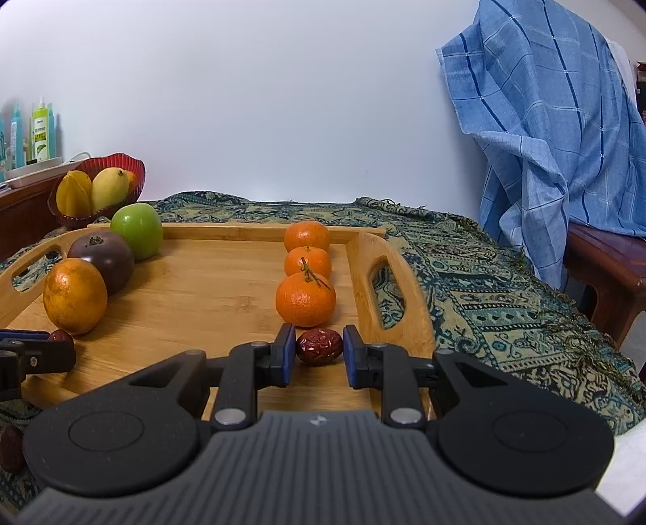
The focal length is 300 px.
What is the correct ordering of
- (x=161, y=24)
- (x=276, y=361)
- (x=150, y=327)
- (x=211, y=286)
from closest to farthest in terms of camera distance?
1. (x=276, y=361)
2. (x=150, y=327)
3. (x=211, y=286)
4. (x=161, y=24)

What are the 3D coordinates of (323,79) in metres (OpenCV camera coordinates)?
(0.010, -0.392, 0.582)

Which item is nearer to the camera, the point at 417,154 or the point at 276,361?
the point at 276,361

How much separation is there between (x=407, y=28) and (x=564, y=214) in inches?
20.52

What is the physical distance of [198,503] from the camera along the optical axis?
0.032 metres

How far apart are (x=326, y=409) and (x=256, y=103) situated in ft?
2.109

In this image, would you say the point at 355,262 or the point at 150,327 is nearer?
the point at 150,327

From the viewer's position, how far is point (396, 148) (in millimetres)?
640

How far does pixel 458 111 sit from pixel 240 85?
0.481 metres

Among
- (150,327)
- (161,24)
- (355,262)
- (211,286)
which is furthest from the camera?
(161,24)

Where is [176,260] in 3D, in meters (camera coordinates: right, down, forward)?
(-0.141, 0.003, 0.275)

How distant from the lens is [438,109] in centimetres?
60.0

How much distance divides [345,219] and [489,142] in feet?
1.085

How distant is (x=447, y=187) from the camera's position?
0.672 meters

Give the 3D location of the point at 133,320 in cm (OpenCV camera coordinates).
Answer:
(-13.6, 4.6, 18.8)

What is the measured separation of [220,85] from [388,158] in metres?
0.424

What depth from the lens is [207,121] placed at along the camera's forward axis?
617 millimetres

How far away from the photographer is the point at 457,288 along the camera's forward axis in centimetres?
26.6

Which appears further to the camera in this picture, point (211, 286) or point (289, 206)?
point (289, 206)

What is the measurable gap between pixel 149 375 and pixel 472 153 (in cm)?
76.2

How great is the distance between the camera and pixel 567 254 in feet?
1.405

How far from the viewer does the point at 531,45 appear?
41.8 centimetres

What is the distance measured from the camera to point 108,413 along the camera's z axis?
0.158 feet
